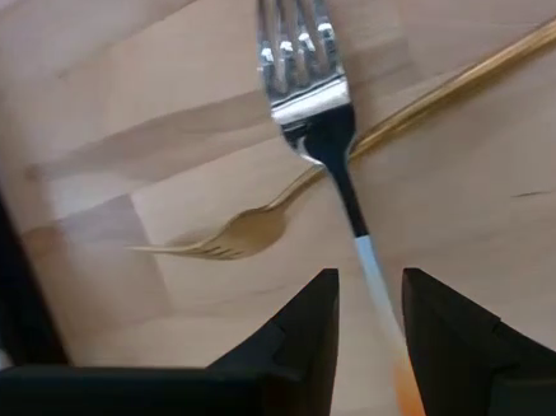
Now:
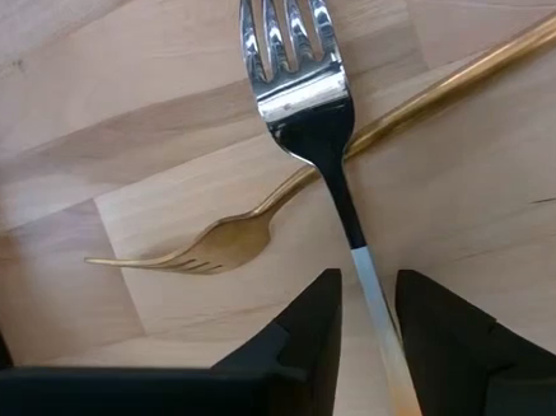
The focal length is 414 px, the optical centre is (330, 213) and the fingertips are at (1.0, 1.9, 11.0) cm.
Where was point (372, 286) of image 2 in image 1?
[372, 268]
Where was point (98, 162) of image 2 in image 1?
[133, 161]
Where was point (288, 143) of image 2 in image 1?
[298, 145]
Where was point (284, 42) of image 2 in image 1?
[294, 55]
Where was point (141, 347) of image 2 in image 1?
[173, 325]
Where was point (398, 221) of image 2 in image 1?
[399, 213]
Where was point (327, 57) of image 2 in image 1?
[332, 70]
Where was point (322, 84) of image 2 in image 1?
[328, 93]
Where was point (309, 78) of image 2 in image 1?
[317, 87]
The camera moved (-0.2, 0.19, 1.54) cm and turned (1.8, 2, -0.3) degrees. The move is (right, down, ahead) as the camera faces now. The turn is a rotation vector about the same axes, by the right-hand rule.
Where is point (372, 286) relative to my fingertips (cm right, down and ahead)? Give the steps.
Same point in image 1: (372, 268)
Lens distortion: small, but the parallax is too slight for a reliable depth
Depth ~ 11.0 cm
Right of the camera = (x - centre x) * depth / focal length = (372 - 330) * 11.0 / 414 = 1.1 cm
Down from the camera = (y - centre y) * depth / focal length = (286 - 213) * 11.0 / 414 = 1.9 cm
Offset = (right, down, depth) - fingertips = (1.1, 1.9, 11.0) - (1.0, 1.9, 11.0) = (0.1, 0.0, 0.0) cm
Between the fingers? yes
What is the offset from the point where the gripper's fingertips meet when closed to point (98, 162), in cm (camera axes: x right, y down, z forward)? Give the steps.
Same point in image 1: (133, 161)
Lens distortion: small
Without the rotation = (133, 161) rotated by (-1.8, -2, 0.3) degrees = (116, 172)
Shift in x = 116 - 98 = 18 px
Pixels from centre = 116 - 330 = -214 px
Depth = (focal length * move right - pixels from centre * move ahead) / shift = (414 * (-0.2) - (-214) * 1.54) / 18 = (-82.8 - (-329.56)) / 18 = 246.76 / 18 = 13.7 cm
Right of the camera = (x - centre x) * depth / focal length = (98 - 330) * 13.7 / 414 = -7.7 cm
Down from the camera = (y - centre y) * depth / focal length = (162 - 213) * 13.7 / 414 = -1.7 cm
Offset = (right, down, depth) - fingertips = (-7.7, -1.7, 13.7) - (1.0, 1.9, 11.0) = (-8.7, -3.6, 2.7) cm
Between the fingers? no
